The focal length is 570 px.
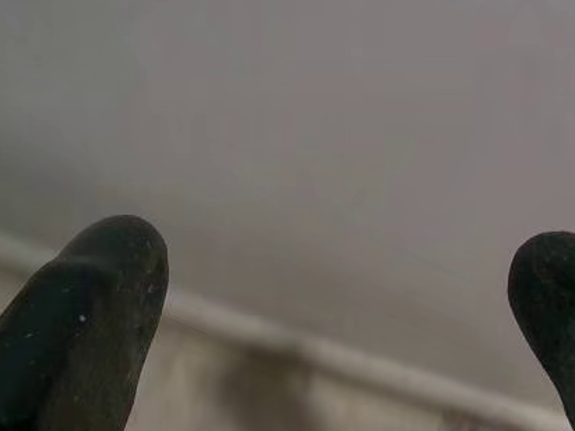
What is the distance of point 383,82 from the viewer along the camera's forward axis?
357 mm

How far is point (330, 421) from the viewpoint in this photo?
67.4 cm

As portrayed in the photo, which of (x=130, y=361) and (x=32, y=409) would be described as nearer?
(x=32, y=409)

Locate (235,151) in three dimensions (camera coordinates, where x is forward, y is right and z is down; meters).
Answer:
(0.438, -0.040, -0.050)

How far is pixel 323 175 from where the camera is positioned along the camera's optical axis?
436 mm

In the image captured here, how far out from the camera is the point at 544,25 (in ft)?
0.991

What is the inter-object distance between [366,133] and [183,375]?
0.418 metres

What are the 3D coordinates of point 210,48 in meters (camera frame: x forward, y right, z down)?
(0.368, -0.050, -0.109)

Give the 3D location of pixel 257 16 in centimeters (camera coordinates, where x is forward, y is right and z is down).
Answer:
(34.1, -1.8, -12.0)

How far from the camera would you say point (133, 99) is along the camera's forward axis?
421 mm

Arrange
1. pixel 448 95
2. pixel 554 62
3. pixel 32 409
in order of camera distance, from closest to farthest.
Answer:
pixel 32 409
pixel 554 62
pixel 448 95

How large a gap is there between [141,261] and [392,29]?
275 mm

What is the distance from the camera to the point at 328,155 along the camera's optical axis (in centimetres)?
41.9

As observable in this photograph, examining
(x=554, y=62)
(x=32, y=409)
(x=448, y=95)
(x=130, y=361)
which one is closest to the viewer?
(x=32, y=409)

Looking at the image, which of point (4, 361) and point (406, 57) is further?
point (406, 57)

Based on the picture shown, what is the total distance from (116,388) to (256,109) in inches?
13.23

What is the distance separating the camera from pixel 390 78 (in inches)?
13.93

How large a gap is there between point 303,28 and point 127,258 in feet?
0.930

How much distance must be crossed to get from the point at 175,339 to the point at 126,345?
0.644m

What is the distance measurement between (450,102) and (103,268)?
317 mm

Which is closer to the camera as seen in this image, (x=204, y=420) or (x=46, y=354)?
(x=46, y=354)

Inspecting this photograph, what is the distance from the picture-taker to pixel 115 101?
0.428m

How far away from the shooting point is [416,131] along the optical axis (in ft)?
1.251
